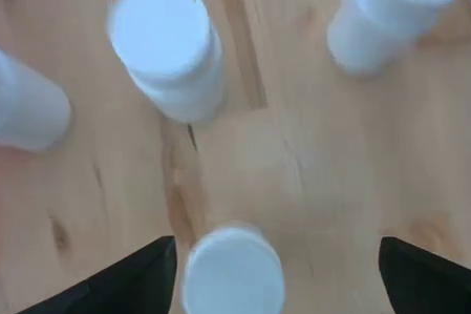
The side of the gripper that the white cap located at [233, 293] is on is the left.
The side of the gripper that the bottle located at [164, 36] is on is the left.
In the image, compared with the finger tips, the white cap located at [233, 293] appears lower.
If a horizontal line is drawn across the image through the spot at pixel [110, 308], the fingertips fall above it.
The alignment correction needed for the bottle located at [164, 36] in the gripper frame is 4.0 cm to the left and 6.6 cm up.
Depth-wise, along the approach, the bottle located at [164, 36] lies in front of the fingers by 3.1 cm.
